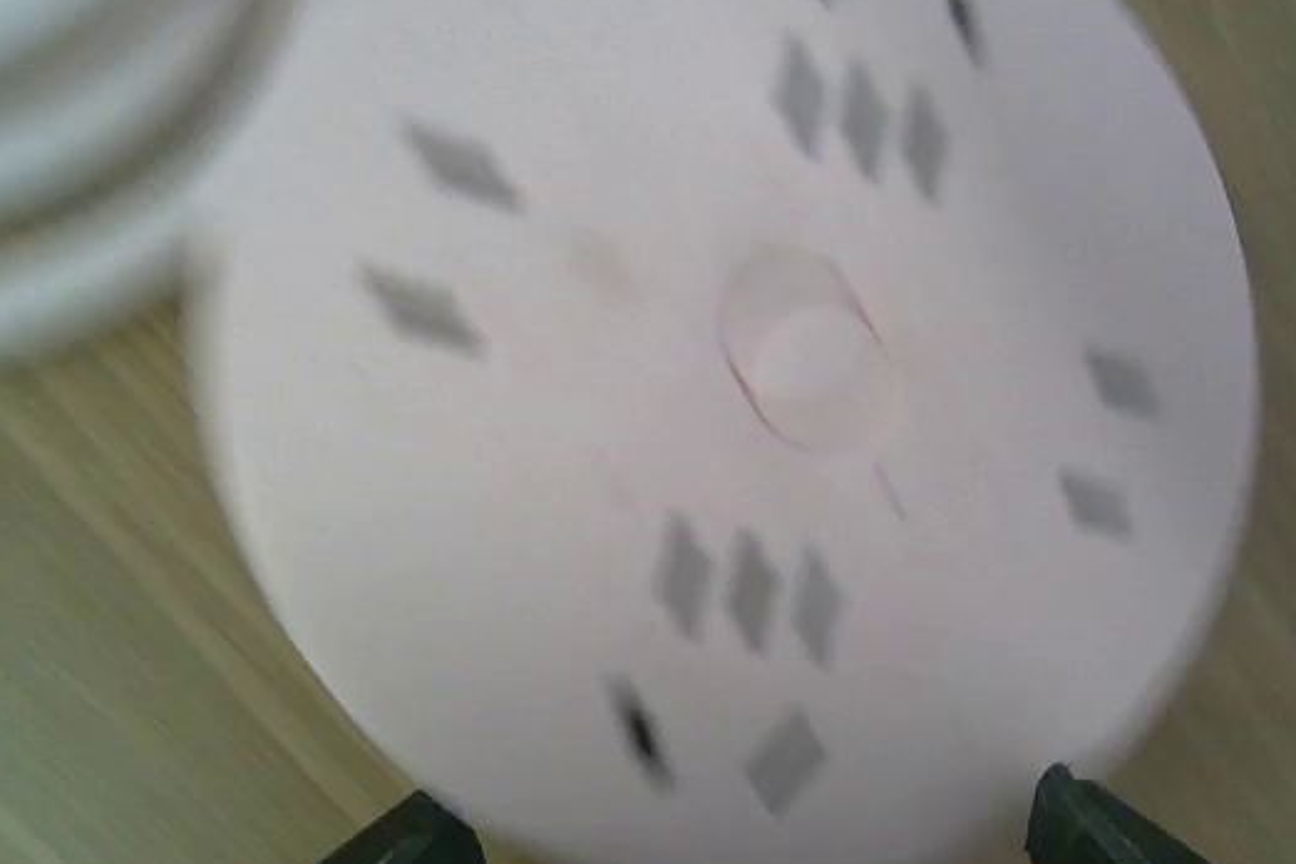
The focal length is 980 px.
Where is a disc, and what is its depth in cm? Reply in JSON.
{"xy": [726, 351], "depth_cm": 8.4}
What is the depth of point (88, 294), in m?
0.095
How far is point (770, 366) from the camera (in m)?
0.085
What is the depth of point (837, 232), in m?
0.088
